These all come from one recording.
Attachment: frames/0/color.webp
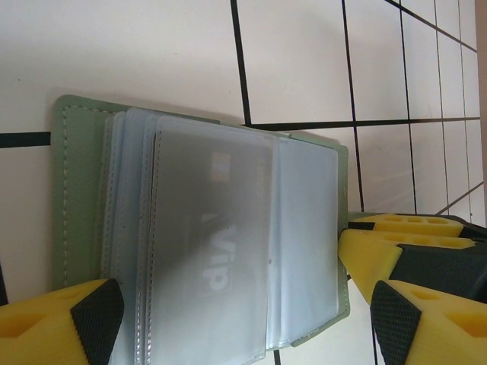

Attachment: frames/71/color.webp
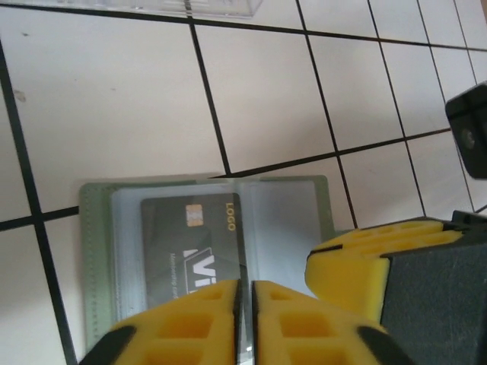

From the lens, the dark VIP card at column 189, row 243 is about 15.6 centimetres away.
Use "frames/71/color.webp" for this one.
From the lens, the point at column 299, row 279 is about 19.1 centimetres away.
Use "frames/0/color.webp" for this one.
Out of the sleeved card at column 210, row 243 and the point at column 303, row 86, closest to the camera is the sleeved card at column 210, row 243.
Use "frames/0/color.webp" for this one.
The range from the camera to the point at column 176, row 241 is 10.5 centimetres.
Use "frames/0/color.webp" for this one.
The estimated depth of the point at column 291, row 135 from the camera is 16.1 centimetres.
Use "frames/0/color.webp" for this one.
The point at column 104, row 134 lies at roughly 9.5 centimetres from the camera.
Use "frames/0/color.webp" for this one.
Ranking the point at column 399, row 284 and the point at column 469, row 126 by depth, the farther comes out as the point at column 469, row 126.
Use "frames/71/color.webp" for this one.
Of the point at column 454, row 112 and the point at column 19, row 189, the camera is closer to the point at column 19, row 189.
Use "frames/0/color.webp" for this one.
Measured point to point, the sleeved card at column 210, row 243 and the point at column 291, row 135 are 7.7 centimetres apart.
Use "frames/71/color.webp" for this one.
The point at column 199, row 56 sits 18.5 centimetres from the camera.
